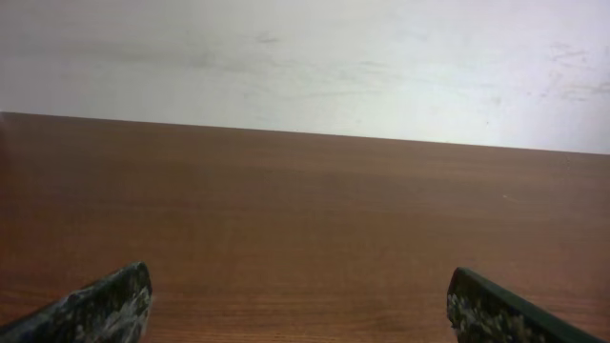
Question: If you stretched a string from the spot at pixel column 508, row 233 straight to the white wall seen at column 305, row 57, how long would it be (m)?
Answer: 0.423 m

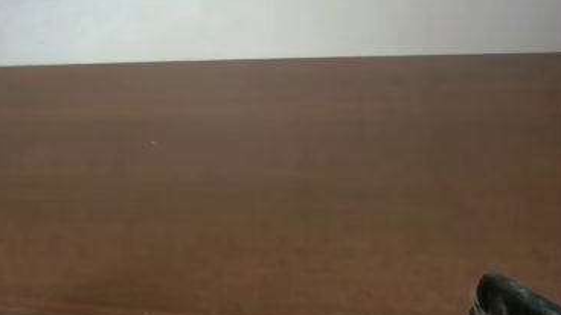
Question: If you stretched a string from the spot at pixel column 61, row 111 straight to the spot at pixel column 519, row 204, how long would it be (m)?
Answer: 0.451 m

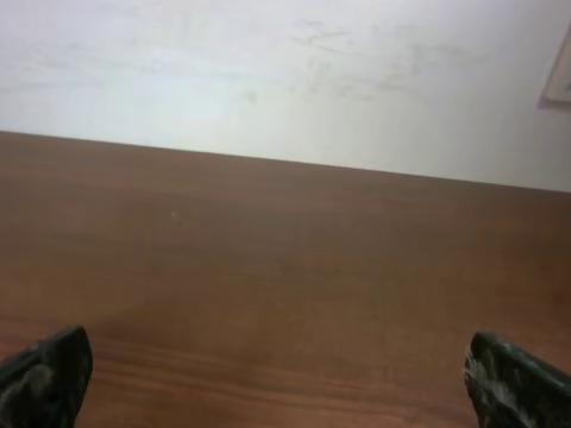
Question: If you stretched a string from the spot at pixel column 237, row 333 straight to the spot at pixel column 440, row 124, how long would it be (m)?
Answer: 0.446 m

